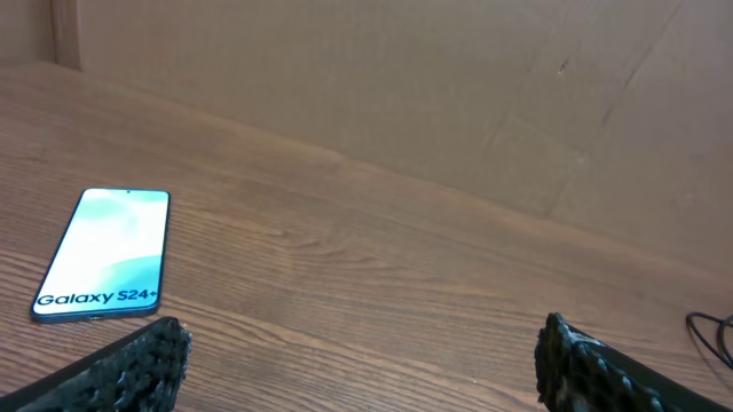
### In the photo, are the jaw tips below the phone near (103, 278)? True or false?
True.

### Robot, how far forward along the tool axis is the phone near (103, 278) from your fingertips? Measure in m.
0.154 meters or so.

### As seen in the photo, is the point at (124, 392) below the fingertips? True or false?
True.

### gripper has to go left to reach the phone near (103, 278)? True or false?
True.

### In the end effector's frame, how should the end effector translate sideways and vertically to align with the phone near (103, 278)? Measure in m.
Shift 0.198 meters left and 0.099 meters down.

